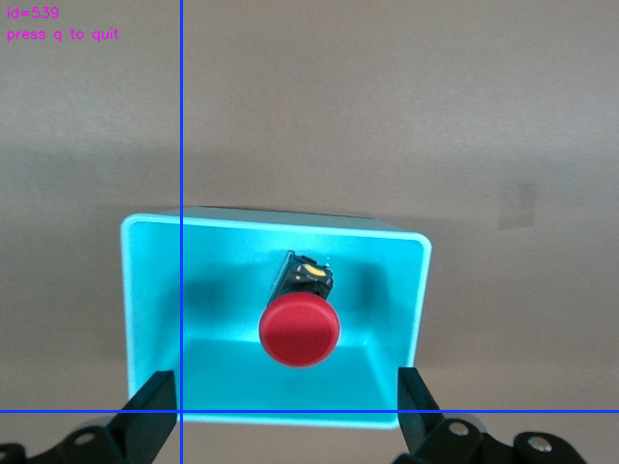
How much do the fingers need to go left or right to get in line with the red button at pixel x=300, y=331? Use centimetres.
Right: 0.5 cm.
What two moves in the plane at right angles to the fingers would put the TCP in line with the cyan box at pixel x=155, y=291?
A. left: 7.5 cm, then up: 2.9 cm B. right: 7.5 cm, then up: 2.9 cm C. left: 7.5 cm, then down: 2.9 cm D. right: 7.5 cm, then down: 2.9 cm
A
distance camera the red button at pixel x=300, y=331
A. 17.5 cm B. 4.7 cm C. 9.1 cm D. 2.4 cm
A
